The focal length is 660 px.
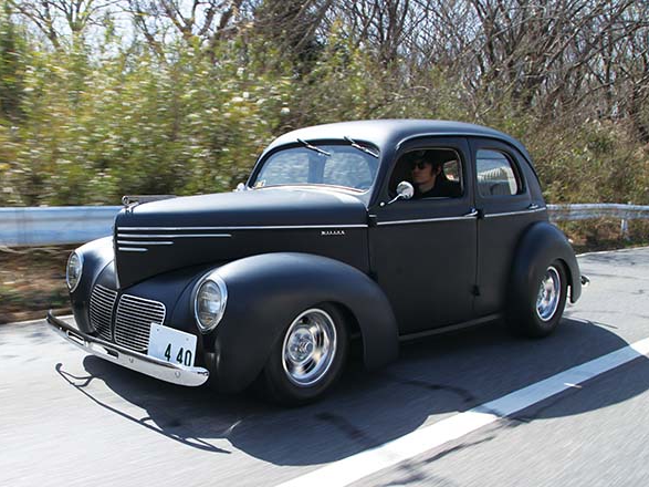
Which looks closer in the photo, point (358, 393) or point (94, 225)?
point (358, 393)

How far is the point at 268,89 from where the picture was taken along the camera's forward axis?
10.4 meters

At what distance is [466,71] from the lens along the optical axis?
663 inches

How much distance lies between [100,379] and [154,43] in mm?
6947

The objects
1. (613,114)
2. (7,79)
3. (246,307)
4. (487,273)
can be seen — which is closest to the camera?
(246,307)

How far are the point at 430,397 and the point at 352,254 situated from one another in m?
0.98

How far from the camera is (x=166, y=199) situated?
431cm

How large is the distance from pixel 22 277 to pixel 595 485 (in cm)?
540

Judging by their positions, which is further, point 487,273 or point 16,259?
point 16,259

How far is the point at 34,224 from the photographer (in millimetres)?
6007

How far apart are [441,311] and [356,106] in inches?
310

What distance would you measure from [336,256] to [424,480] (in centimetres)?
160

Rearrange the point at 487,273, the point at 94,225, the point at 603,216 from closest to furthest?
the point at 487,273, the point at 94,225, the point at 603,216

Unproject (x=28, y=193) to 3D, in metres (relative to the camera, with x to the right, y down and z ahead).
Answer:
(-3.33, -0.56, 7.32)

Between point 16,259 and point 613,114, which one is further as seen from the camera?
point 613,114

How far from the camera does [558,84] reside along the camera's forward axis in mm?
18387

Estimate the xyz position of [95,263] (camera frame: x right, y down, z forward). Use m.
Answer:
(-1.50, 0.13, 4.28)

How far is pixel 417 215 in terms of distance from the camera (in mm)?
4422

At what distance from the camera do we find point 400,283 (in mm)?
4309

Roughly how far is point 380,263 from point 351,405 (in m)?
0.97

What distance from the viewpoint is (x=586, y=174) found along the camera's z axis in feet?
52.9

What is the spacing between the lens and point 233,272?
133 inches

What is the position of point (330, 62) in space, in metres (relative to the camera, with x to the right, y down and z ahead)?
(0.10, -3.24, 11.79)
